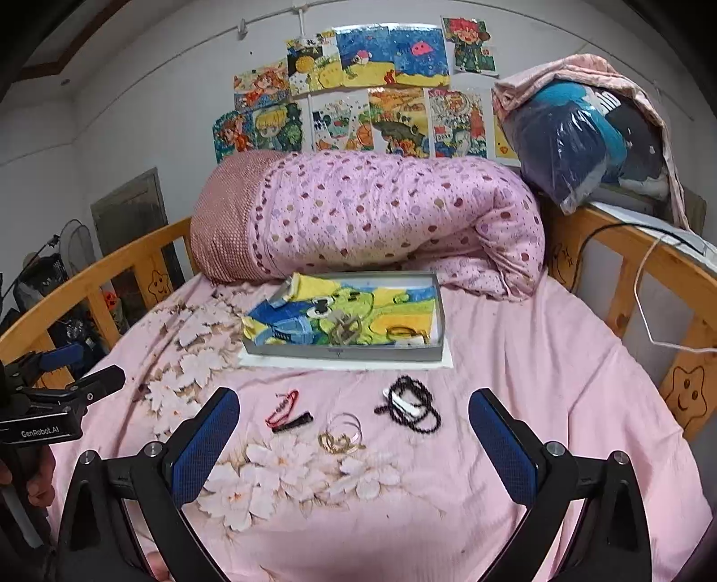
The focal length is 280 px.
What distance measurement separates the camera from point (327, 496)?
0.244m

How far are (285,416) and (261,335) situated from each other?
0.507 feet

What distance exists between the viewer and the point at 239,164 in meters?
0.738

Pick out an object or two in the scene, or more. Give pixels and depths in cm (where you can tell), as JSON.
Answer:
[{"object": "red bracelet", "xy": [283, 409]}, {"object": "black bead necklace", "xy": [426, 399]}, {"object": "wall", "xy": [329, 95], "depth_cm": 98.7}, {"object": "dark hair tie", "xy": [403, 332]}, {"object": "grey tray", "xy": [440, 313], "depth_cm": 47.6}, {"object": "rolled pink dotted quilt", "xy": [372, 215], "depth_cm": 55.1}]

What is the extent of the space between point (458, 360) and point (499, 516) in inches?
9.94

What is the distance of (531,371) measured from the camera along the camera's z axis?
338 mm

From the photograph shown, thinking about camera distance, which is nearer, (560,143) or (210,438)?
(210,438)

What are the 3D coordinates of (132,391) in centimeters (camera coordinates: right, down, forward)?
(-40.7, 14.6, 37.0)

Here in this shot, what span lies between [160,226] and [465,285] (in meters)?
1.770

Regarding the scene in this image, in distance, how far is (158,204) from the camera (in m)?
1.315

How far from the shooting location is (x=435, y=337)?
0.455m

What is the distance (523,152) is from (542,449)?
2.206 ft

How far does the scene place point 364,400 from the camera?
0.367 metres

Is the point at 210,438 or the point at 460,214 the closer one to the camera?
the point at 210,438

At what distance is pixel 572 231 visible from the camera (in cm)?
45.0

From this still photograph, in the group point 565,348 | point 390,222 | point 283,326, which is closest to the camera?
point 565,348

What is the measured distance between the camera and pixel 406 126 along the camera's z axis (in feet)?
3.400

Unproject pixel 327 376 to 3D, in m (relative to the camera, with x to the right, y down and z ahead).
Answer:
(-0.041, 0.100, 0.418)
